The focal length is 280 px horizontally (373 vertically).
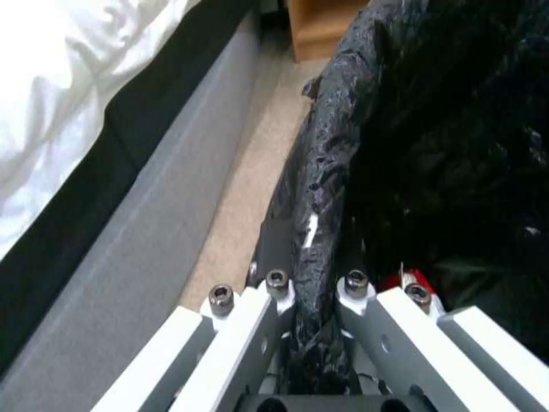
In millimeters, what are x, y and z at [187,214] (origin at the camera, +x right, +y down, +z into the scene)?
(-180, 9, 574)

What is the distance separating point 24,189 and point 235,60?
0.603 metres

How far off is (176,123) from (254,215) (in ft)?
0.725

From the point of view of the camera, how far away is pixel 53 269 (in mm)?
358

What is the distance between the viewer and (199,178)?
1.997ft

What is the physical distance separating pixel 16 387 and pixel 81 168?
209mm

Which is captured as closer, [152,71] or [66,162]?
[66,162]

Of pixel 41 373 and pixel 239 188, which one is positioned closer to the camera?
pixel 41 373

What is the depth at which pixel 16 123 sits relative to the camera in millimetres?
278

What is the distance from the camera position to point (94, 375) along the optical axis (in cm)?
41.7

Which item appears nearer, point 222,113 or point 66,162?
point 66,162

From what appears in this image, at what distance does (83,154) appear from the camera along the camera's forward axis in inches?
14.09

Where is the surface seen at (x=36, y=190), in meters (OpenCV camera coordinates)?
(-0.265, -0.015, 0.308)

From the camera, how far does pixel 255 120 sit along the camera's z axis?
0.865m

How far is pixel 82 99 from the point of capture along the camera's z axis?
343mm

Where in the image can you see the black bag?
(320, 229)

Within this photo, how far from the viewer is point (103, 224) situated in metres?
0.426

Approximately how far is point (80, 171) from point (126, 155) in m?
0.085
